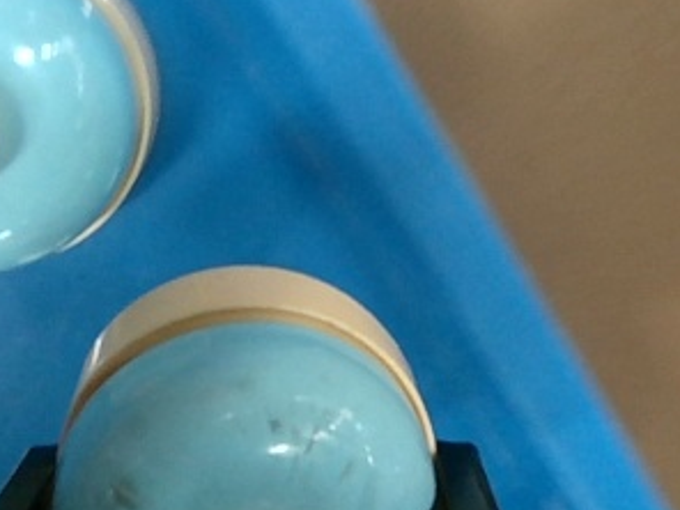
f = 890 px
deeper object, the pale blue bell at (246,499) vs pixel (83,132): pixel (83,132)
